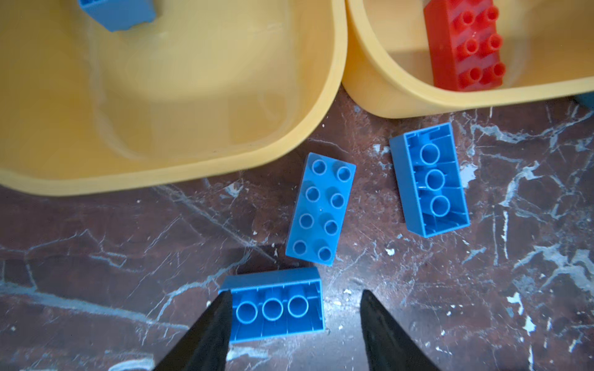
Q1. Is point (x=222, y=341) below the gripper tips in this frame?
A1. yes

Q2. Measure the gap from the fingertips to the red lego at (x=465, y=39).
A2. 0.180 m

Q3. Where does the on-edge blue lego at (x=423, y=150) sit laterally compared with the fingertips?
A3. 0.087 m right

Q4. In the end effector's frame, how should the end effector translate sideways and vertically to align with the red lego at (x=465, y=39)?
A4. 0.110 m right, then 0.106 m up

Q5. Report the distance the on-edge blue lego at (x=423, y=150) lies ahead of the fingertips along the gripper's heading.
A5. 0.071 m

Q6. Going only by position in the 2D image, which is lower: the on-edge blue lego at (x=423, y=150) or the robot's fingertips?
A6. the robot's fingertips

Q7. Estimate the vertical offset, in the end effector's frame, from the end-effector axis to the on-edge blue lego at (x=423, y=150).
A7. 0.045 m up

